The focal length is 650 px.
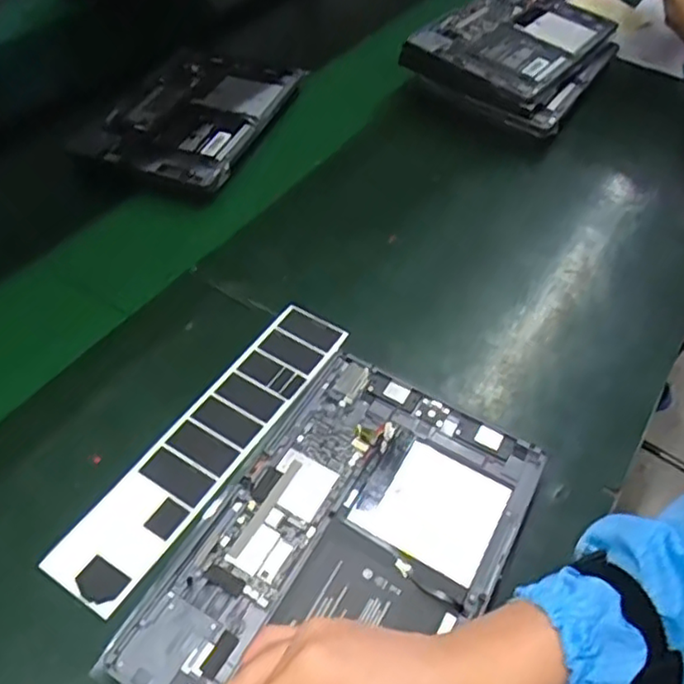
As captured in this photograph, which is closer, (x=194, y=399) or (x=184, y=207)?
(x=194, y=399)

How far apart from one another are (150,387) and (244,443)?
0.279ft

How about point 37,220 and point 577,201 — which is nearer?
point 37,220

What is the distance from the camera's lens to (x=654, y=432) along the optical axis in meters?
1.492

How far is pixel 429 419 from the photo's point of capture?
45.8 centimetres

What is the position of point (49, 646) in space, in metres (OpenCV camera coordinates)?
(-0.168, 0.175, 0.373)

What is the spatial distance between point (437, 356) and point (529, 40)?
45.0 cm

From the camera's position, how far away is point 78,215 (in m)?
0.591

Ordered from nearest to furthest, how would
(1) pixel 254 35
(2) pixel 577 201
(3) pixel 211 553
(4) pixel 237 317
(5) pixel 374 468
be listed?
1. (3) pixel 211 553
2. (5) pixel 374 468
3. (4) pixel 237 317
4. (2) pixel 577 201
5. (1) pixel 254 35

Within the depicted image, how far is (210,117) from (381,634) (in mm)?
563

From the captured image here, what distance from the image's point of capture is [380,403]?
1.512 feet

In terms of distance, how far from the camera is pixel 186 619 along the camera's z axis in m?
0.359

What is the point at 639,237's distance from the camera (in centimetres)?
64.8

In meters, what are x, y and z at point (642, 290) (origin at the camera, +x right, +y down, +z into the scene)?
(0.292, -0.050, 0.632)

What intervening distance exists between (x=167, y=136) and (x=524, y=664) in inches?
22.89

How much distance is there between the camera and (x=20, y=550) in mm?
408

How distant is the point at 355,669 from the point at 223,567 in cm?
12.1

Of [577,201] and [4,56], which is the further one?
[4,56]

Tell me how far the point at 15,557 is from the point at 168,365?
0.163m

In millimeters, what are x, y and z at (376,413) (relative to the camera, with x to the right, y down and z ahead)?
(24, 50, 456)

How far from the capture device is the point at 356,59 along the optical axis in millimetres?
749

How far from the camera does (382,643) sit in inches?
11.91

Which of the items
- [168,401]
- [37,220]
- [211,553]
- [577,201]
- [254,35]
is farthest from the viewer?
[254,35]
